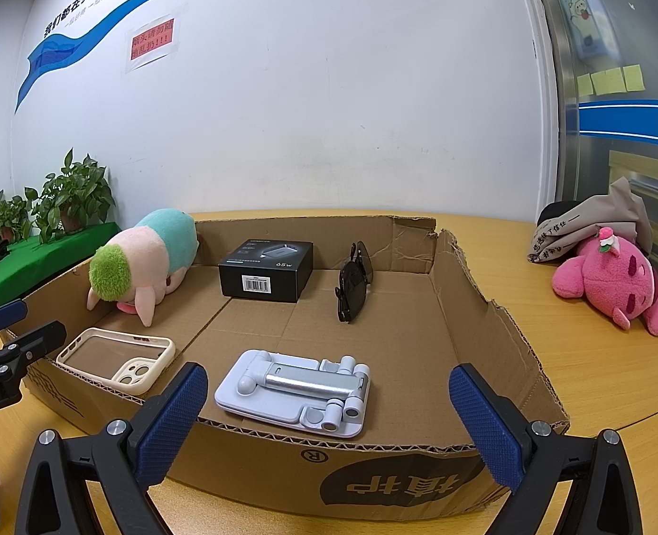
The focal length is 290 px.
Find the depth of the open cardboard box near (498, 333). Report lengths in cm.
16.7cm.
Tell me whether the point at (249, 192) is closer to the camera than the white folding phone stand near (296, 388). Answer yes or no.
No.
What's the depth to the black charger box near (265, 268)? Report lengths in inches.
12.9in.
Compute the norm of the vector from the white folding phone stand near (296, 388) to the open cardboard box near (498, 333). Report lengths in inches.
5.5in.
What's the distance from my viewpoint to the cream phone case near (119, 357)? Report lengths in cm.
22.8cm.
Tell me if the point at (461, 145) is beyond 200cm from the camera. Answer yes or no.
No.
